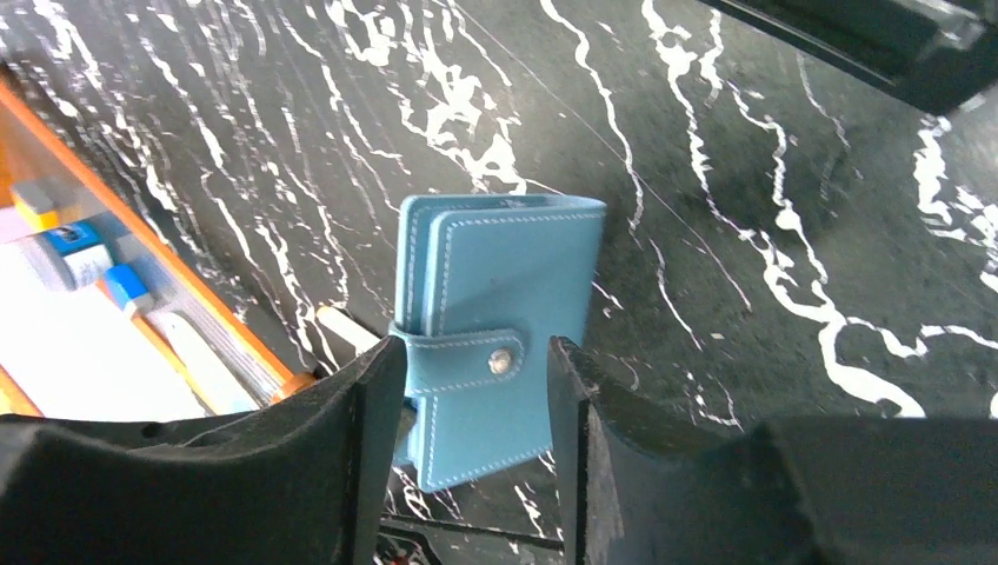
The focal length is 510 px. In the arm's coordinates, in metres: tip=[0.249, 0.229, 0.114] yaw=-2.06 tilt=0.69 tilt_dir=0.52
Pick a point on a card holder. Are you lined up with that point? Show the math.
Card holder: at (497, 250)
Spot straight below the gripper: (538, 292)
Gap right in the image: about -0.011 m
Gap up in the image: about 0.018 m
Image right, in the arm's axes = (cos(yaw), sin(yaw)) = (cos(-2.06), sin(-2.06)) = (-0.470, -0.883)
Image up, in the arm's axes = (-sin(yaw), cos(yaw)) = (0.883, -0.470)
Move = gap right * image right + gap up * image up = -0.011 * (-0.470, -0.883) + 0.018 * (0.883, -0.470) = (0.021, 0.001) m
Goal = tip + move = (0.249, 0.229) + (0.021, 0.001) = (0.270, 0.230) m
Distance to move = sqrt(0.021^2 + 0.001^2) = 0.021 m
Lined up (within 0.02 m)? 0.021 >= 0.02, so no
